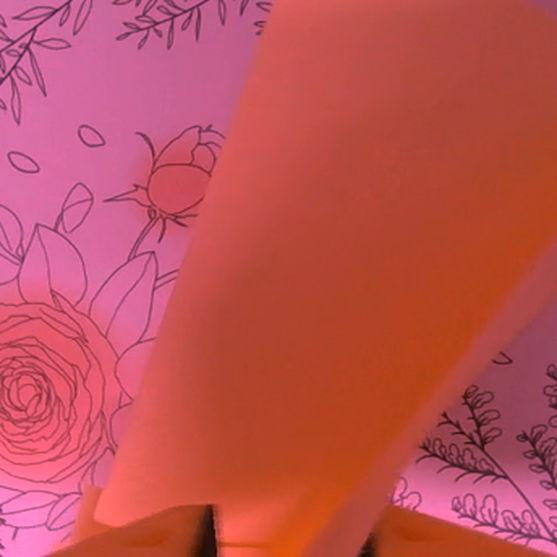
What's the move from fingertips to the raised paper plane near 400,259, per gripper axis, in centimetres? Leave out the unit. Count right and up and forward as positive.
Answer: (2.1, 3.0, 3.2)
